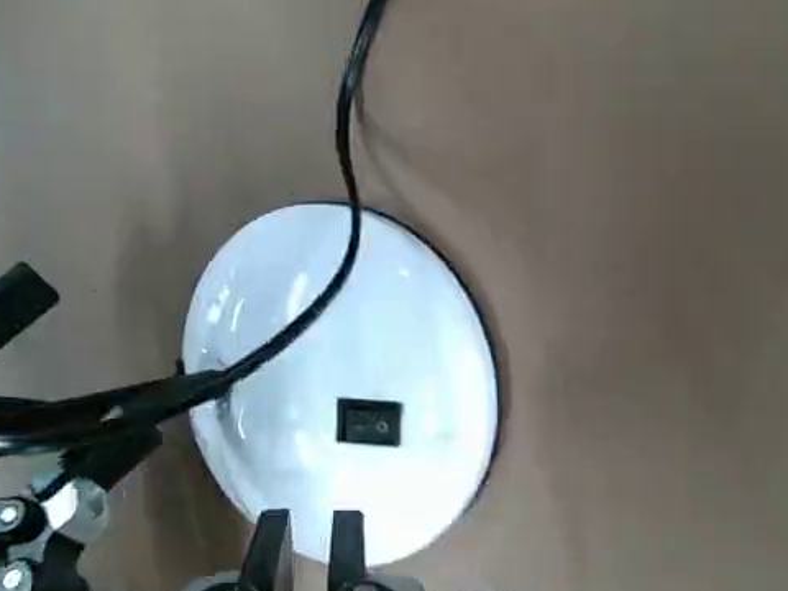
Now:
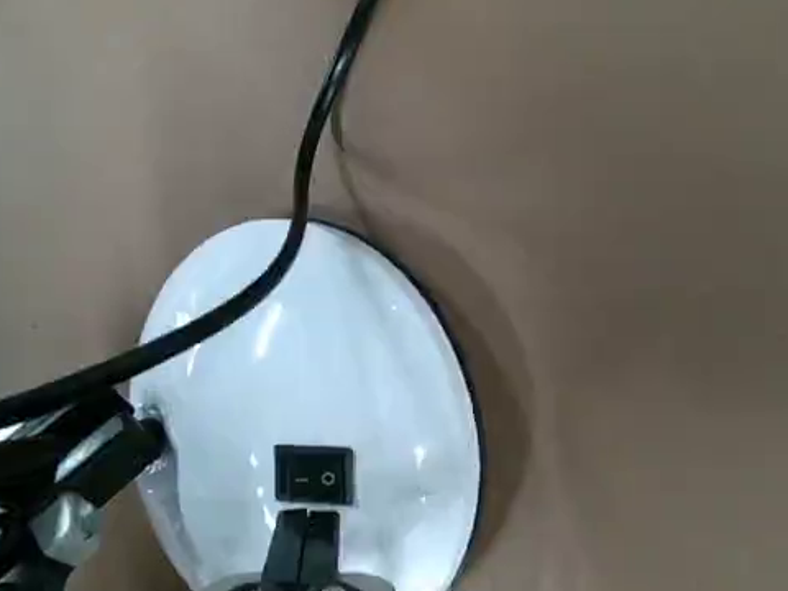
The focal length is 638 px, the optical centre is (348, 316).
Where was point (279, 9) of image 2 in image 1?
out of view
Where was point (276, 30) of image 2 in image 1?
[304, 16]
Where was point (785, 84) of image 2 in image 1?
[749, 47]
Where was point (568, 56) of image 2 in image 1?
[563, 30]
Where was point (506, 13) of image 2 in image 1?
out of view
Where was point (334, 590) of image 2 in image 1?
on the gripper
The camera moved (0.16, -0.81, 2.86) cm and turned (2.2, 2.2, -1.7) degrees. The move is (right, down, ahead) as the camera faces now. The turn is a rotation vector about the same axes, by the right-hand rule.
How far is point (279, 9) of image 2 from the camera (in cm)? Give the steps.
Same point in image 1: out of view, so can't triangulate
Depth by eye ≈ 20.7 cm
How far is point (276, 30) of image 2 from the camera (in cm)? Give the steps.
Same point in image 1: (304, 16)
Lens distortion: small
Without the rotation = (304, 16) rotated by (-2.2, -2.2, 1.7) degrees = (289, 43)
Disparity in x = 289 - 276 = 13 px
Pixels from centre = 289 - 348 = -59 px
Depth = (focal length · move right - pixels from centre · move ahead) / disparity = (638 · 0.16 - (-59) · 2.86) / 13 = (102.08 - (-168.74)) / 13 = 270.82 / 13 = 20.8 cm
